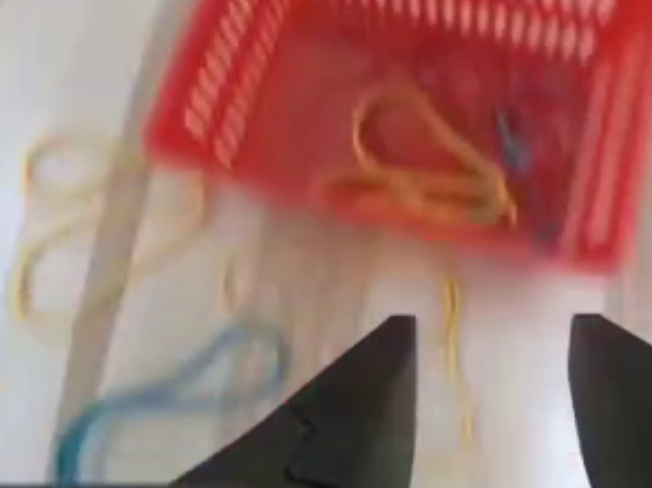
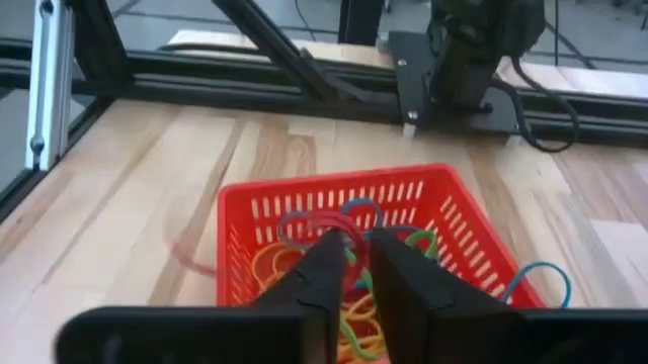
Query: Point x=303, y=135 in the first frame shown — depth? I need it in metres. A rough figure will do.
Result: Somewhere near 0.28m.
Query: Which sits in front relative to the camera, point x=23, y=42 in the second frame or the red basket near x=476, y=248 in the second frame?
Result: The red basket near x=476, y=248 in the second frame, I think.
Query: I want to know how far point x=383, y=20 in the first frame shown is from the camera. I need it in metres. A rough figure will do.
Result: Roughly 0.29m.
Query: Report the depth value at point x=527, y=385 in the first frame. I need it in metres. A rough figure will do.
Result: The camera is 0.25m from point x=527, y=385 in the first frame.
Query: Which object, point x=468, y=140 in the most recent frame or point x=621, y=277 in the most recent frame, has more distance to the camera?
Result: My answer is point x=468, y=140 in the most recent frame.
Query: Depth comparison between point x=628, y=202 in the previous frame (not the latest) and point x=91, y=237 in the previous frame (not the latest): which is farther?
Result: Point x=91, y=237 in the previous frame (not the latest), it's more distant.
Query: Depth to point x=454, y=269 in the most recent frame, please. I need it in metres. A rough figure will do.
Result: Approximately 0.21m.
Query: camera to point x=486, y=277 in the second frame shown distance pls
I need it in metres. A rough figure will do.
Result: Looks like 0.19m.
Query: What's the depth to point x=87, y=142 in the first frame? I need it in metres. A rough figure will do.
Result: About 0.29m.
